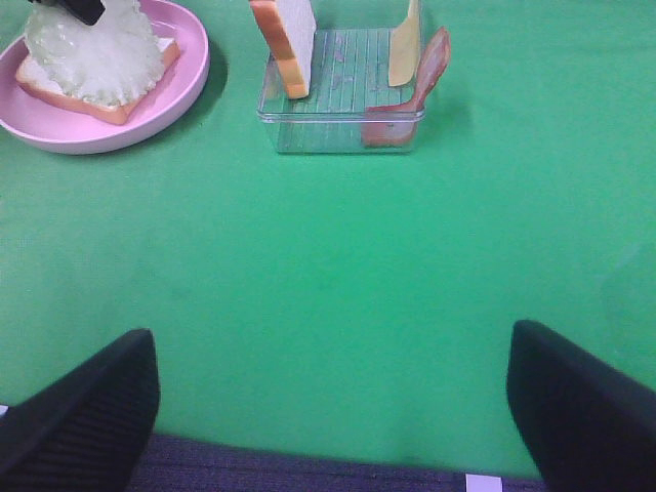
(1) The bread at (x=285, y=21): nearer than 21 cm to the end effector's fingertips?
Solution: no
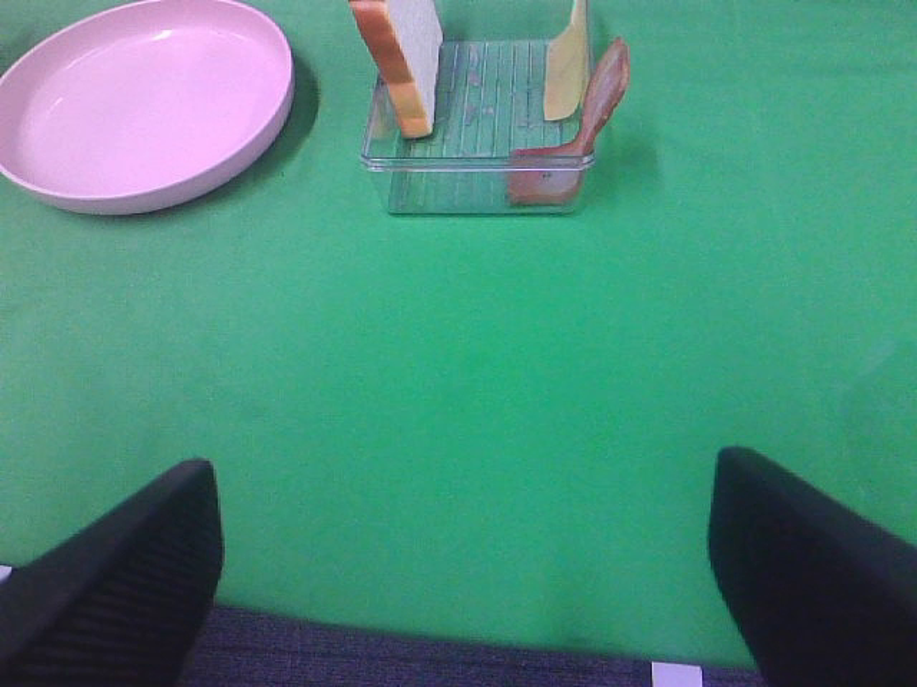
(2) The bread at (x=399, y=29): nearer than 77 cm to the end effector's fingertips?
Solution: yes
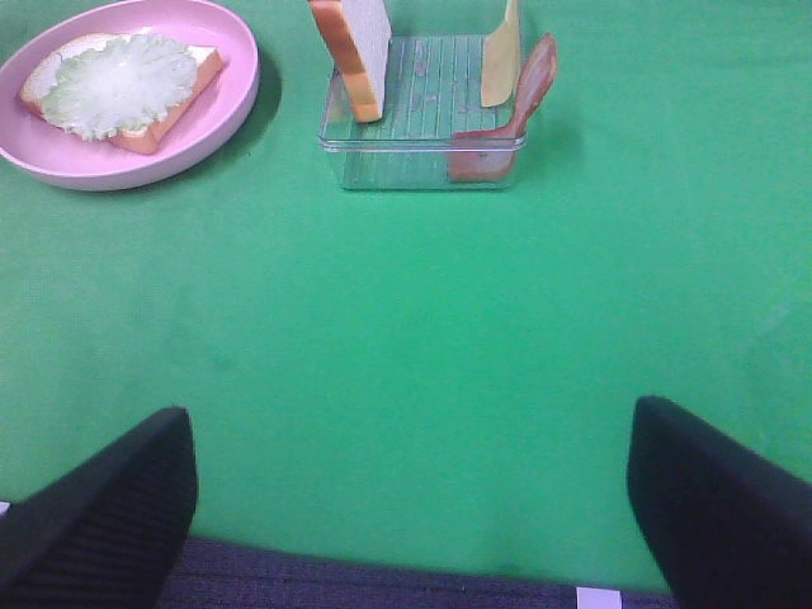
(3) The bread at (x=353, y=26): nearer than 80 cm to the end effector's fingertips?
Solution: yes
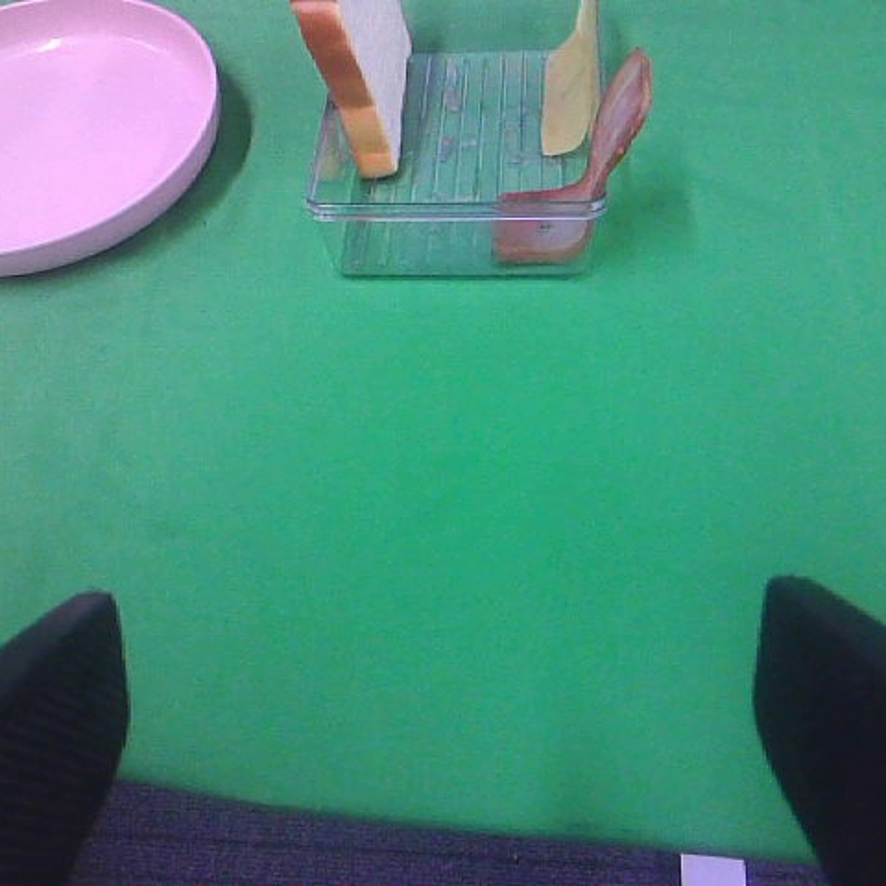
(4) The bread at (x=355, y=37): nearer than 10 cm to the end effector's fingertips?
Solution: no
